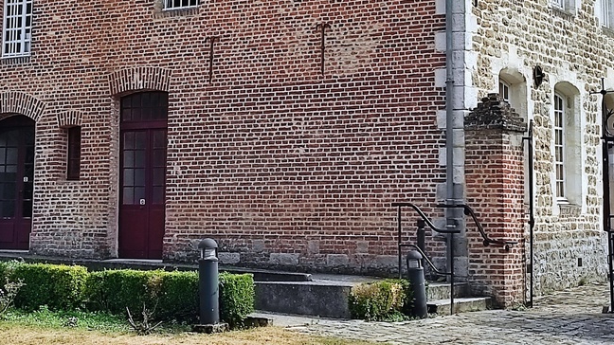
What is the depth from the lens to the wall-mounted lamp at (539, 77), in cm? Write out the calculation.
Opposite edges: (535, 65), (539, 86)
True size across the line of sight ≈ 32.4 cm
Apparent size = √((539 - 535)² + (86 - 65)²) = 21 px
Focal length ≈ 1030 px
Distance = focal length · true size / apparent size = 1030 · 32.4 / 21 = 1589.1 cm
